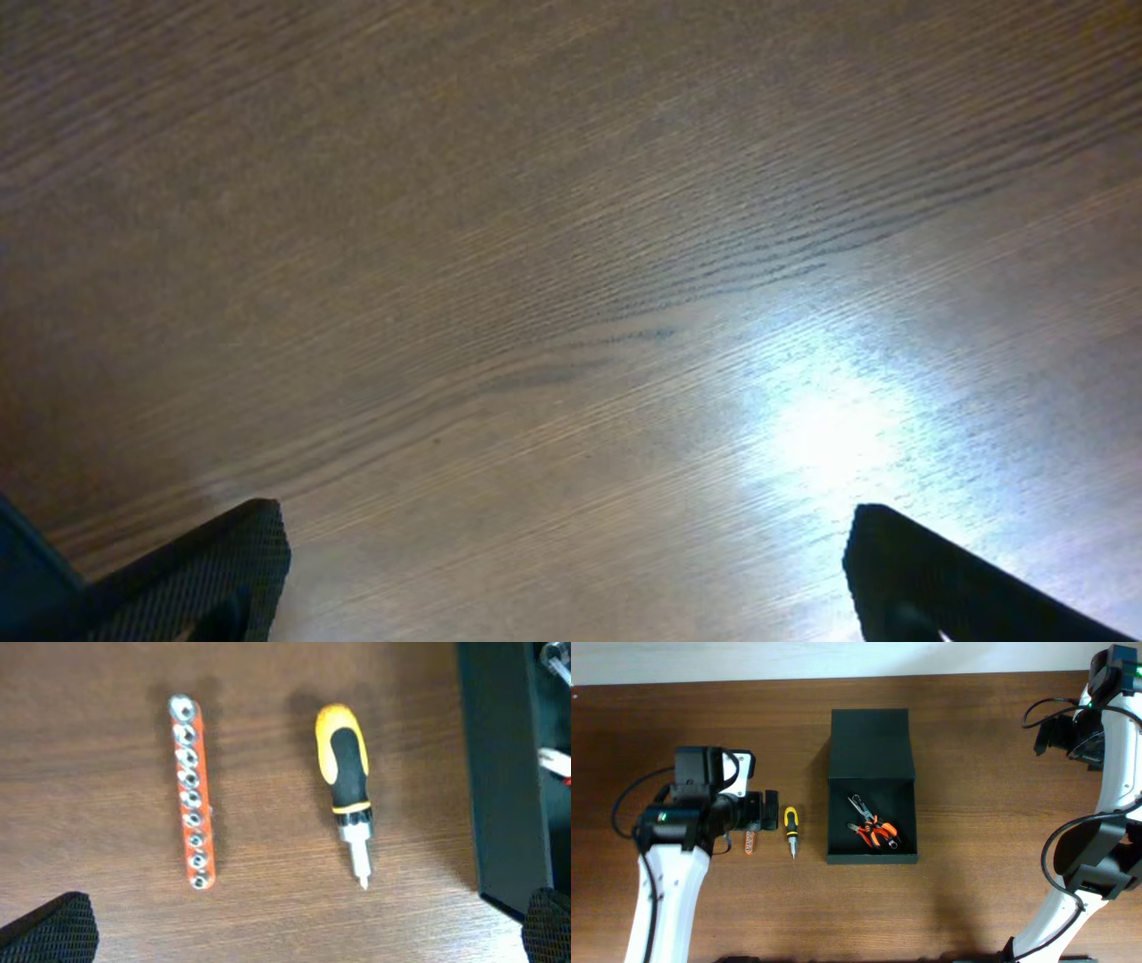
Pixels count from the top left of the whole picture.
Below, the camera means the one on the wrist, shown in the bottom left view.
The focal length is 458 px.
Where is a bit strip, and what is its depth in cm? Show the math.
Position in the image: (192, 793)
Opposite edges: (183, 694), (205, 890)
Size in pixels = sqrt((205 - 183)^2 + (890 - 694)^2) = 197 px
Actual size: about 12.2 cm
Distance = focal length * actual size / size in pixels = 458 * 12.2 / 197 = 28.4 cm
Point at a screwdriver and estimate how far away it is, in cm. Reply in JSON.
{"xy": [344, 787], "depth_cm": 28.0}
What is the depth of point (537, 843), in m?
0.239
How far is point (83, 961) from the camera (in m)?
0.091
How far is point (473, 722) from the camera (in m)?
0.302
